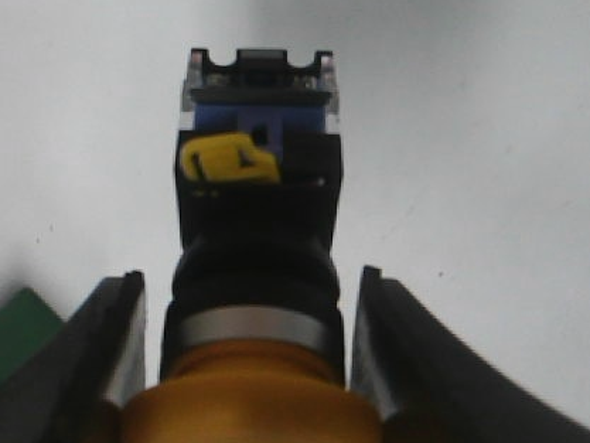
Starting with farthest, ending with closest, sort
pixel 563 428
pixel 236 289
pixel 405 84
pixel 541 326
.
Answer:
pixel 541 326 → pixel 405 84 → pixel 236 289 → pixel 563 428

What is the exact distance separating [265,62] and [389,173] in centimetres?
11.3

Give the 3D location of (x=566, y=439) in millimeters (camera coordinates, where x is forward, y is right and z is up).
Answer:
(71, 26, -21)

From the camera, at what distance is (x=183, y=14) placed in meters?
0.23

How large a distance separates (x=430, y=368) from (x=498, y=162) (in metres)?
0.16

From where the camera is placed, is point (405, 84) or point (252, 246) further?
point (405, 84)

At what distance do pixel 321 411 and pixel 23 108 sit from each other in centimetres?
20.1

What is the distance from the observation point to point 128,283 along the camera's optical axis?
0.12 m

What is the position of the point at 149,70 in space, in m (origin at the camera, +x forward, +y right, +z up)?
(0.238, -0.051, 0.053)

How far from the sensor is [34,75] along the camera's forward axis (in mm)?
244

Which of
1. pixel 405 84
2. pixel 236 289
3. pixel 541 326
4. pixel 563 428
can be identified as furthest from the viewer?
pixel 541 326

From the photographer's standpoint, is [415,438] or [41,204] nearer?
[415,438]

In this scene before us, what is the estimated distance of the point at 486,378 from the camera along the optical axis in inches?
3.30

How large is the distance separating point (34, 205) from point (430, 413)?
0.21 m

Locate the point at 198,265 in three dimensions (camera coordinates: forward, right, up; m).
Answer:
(0.113, -0.016, -0.007)

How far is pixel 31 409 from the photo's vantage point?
0.07 metres

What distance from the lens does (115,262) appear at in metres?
0.26

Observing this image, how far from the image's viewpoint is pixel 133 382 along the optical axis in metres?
0.12

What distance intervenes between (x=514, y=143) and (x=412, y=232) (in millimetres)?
45

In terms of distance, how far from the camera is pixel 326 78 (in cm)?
13.3

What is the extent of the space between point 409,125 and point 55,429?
18.1 centimetres

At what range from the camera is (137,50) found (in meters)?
0.24

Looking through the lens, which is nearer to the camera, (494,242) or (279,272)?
(279,272)
